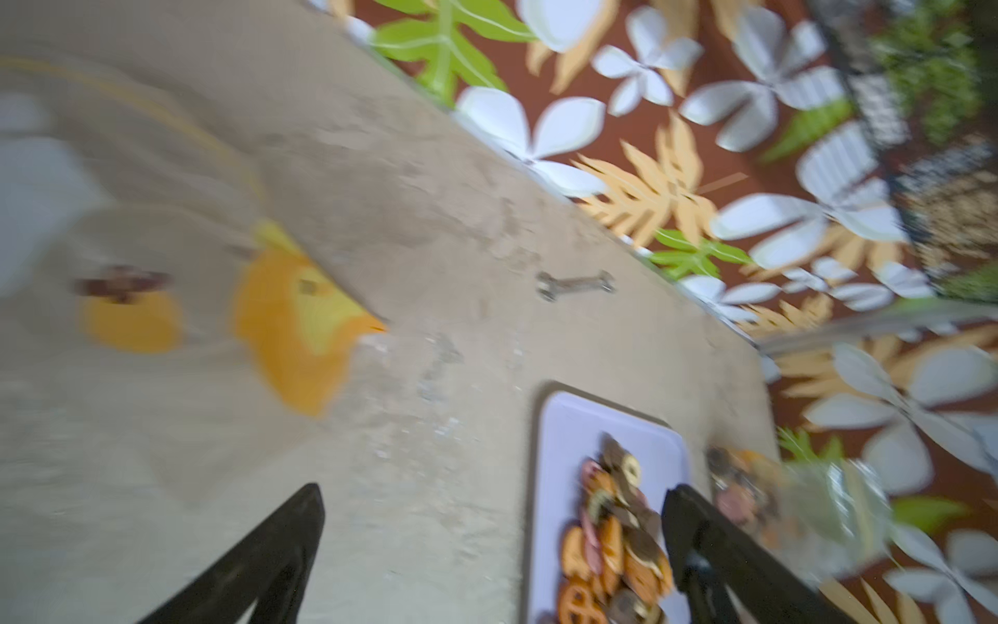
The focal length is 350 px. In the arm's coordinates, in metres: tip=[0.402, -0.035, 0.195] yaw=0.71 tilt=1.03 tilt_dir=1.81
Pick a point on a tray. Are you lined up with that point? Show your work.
Tray: at (577, 421)
Where the gripper would land if lowered vertically: (330, 485)
Gap right in the image ≈ 0.241 m
Gap up in the image ≈ 0.053 m
Image right, in the arm's axes = (cos(yaw), sin(yaw)) = (cos(0.71), sin(0.71)) = (0.758, 0.652)
Image up, in the arm's axes = (-sin(yaw), cos(yaw)) = (-0.652, 0.758)
Move = gap right · image right + gap up · image up = 0.241 · (0.758, 0.652) + 0.053 · (-0.652, 0.758) = (0.148, 0.197) m
Goal = tip + move = (0.402, -0.035) + (0.148, 0.197) = (0.550, 0.162) m
Distance to move = √(0.148² + 0.197²) = 0.246 m
Lined up (within 0.02 m)? 0.246 ≥ 0.02, so no
